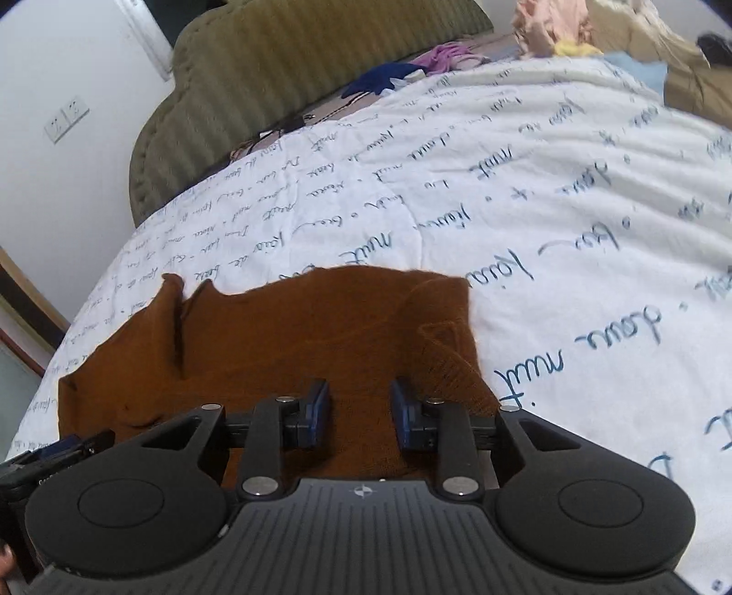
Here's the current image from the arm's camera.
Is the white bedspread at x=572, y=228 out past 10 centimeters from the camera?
yes
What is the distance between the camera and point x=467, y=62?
75.1 centimeters
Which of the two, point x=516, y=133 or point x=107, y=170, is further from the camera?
point x=107, y=170
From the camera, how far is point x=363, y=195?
31.3 centimeters
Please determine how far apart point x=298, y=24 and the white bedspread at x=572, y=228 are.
136.0 centimeters
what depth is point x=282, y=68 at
102.4 centimeters
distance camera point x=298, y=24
96.2 centimeters
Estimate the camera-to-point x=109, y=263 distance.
97.6 centimeters
